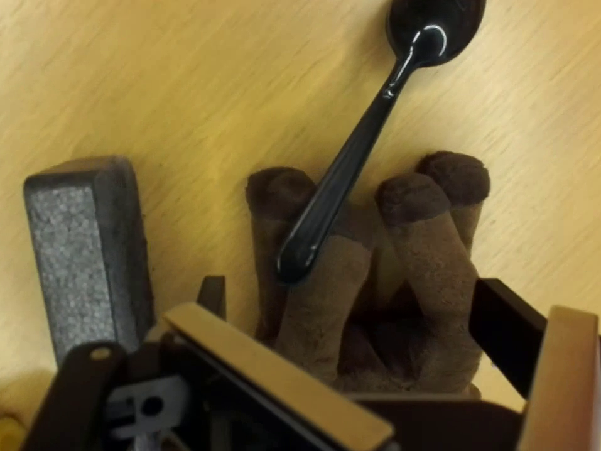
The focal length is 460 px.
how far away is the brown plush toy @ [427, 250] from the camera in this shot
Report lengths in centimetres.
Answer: around 19.6 centimetres
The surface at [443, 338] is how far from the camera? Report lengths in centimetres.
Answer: around 19.1 centimetres
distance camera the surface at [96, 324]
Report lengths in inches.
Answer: around 6.3 inches
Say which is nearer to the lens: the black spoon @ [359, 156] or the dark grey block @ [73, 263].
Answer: the dark grey block
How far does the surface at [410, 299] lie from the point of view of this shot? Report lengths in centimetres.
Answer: around 24.1 centimetres
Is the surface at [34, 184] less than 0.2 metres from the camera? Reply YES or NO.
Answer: YES
